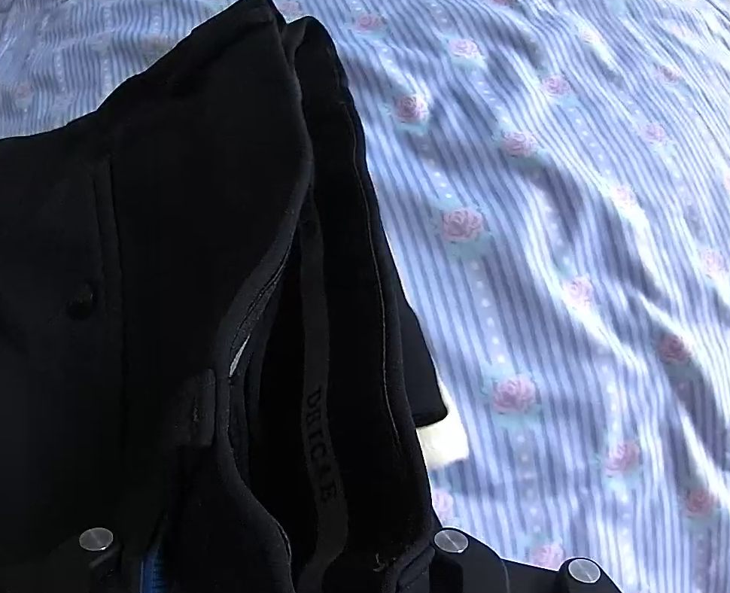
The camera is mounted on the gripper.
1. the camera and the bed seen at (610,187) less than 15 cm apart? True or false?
False
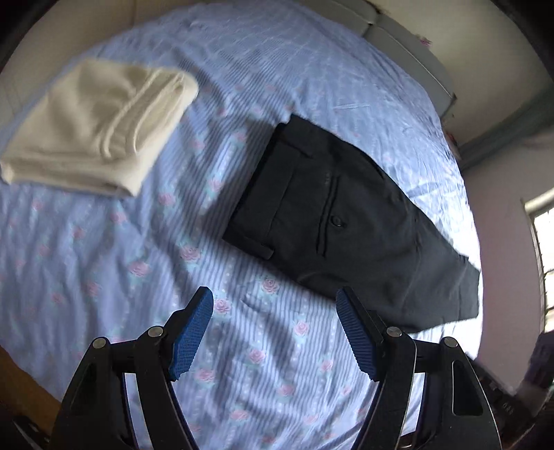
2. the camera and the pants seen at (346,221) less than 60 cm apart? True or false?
True
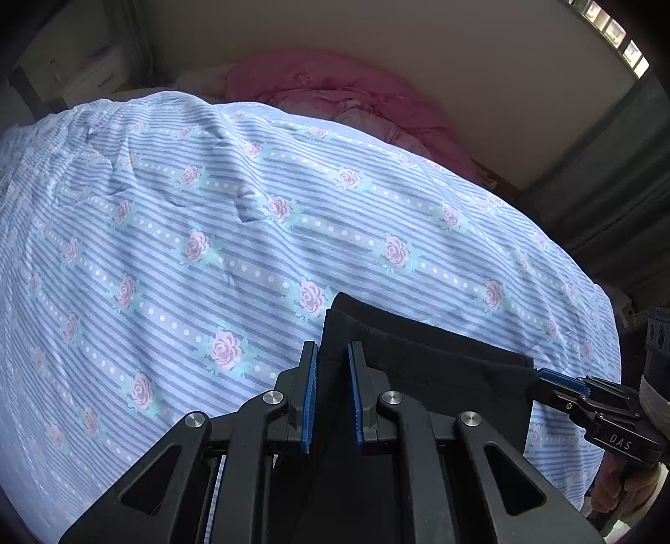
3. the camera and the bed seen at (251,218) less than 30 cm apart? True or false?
True
